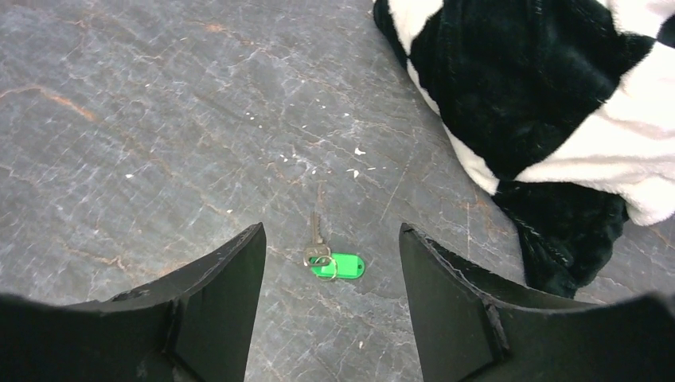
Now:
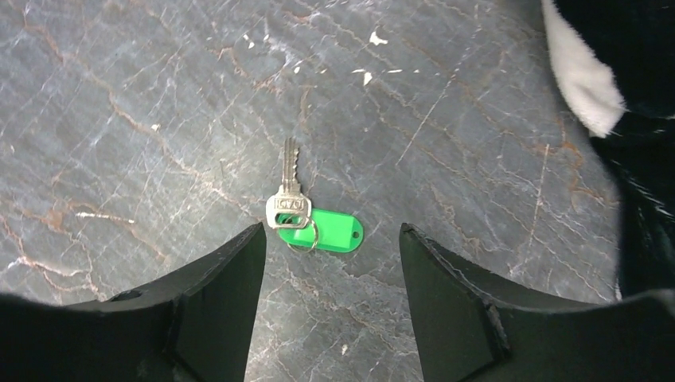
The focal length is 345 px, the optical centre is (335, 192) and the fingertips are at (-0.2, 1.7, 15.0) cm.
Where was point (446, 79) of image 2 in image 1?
[402, 171]
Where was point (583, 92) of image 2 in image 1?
[476, 171]
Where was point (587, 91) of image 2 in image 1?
[477, 170]
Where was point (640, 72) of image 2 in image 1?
[493, 159]
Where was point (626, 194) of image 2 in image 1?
[518, 228]
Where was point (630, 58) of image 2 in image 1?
[488, 152]
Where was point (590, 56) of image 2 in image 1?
[472, 153]
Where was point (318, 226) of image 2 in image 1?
[335, 263]
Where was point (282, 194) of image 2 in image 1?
[311, 245]
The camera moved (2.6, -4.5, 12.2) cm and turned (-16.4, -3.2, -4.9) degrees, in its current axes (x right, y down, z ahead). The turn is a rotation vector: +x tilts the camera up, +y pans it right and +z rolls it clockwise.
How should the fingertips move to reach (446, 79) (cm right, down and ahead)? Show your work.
Match in image 1: (402, 171)
Lens distortion: small, but the point shifts too little to triangulate reliably
Depth by eye ≈ 20.7 cm
Right of the camera = (x - centre x) · depth / focal length = (446 - 335) · 20.7 / 345 = 6.7 cm
Down from the camera = (y - centre y) · depth / focal length = (79 - 192) · 20.7 / 345 = -6.8 cm
Offset = (right, down, depth) - fingertips = (6.7, -6.8, 20.7) - (-0.2, 1.7, 15.0) = (6.9, -8.5, 5.7) cm
Between the fingers? no
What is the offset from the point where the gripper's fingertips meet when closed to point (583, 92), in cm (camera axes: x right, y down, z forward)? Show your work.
Match in image 1: (476, 171)
Lens distortion: small
With the camera's turn undone = (476, 171) rotated by (16.4, 3.2, 4.9) degrees = (514, 80)
Shift in x = 514 - 583 = -69 px
Pixels from centre = 514 - 335 = 179 px
Depth = (focal length · move right - pixels from centre · move ahead) / shift = (345 · 2.6 - 179 · 12.2) / (-69) = (897 - 2183.8) / (-69) = -1286.8 / (-69) = 18.6 cm
Right of the camera = (x - centre x) · depth / focal length = (583 - 335) · 18.6 / 345 = 13.4 cm
Down from the camera = (y - centre y) · depth / focal length = (92 - 192) · 18.6 / 345 = -5.4 cm
Offset = (right, down, depth) - fingertips = (13.4, -5.4, 18.6) - (-0.2, 1.7, 15.0) = (13.6, -7.1, 3.6) cm
Between the fingers? no
